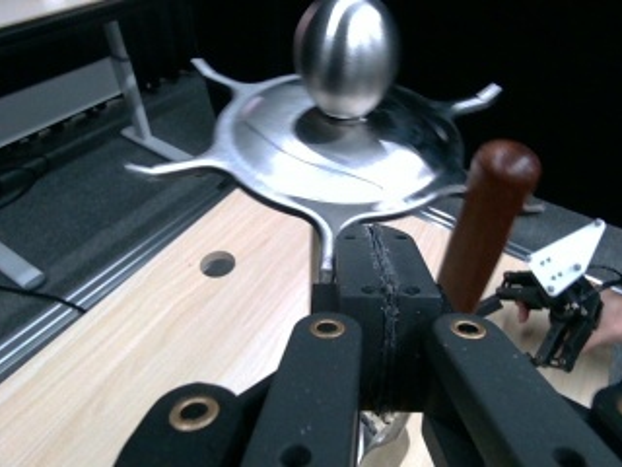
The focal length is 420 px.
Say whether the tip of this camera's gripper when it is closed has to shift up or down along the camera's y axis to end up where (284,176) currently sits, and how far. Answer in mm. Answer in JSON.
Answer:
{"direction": "up", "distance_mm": 25}

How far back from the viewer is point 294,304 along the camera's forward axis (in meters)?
0.57

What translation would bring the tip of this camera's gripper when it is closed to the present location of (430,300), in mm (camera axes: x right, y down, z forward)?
(7, 5, -32)

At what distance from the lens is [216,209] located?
0.70 m

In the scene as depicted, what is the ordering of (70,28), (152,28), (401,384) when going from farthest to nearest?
(152,28) > (70,28) > (401,384)

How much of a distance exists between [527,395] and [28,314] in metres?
1.59

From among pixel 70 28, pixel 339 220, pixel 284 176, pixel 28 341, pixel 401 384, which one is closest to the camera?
pixel 401 384

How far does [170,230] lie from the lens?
1.61 metres

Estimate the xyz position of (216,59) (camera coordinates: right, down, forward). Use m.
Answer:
(-0.344, -0.638, 1.565)

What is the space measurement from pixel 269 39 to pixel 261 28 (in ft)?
0.16

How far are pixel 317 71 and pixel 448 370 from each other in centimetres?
9.0

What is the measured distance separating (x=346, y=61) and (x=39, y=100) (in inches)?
71.25

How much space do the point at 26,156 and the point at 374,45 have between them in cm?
219.5

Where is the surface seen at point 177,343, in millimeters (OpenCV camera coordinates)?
(-162, 134, 525)

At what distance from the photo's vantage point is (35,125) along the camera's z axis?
1.60 m

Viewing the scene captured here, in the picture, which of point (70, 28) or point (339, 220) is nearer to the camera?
point (339, 220)

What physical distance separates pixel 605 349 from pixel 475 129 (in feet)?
3.34

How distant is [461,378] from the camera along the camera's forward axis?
0.06m

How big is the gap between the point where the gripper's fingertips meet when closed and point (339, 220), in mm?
17

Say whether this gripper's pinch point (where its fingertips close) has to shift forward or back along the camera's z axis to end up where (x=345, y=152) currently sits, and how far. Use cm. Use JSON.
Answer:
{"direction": "forward", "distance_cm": 1.9}

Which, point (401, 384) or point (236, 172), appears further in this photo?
point (236, 172)

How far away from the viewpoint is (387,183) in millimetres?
125

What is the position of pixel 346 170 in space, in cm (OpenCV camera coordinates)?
(1.1, -1.9, 12.9)

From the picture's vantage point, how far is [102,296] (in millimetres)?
1391

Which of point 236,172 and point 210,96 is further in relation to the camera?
point 210,96

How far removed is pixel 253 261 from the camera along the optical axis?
62.0 centimetres

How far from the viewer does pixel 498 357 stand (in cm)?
6.3
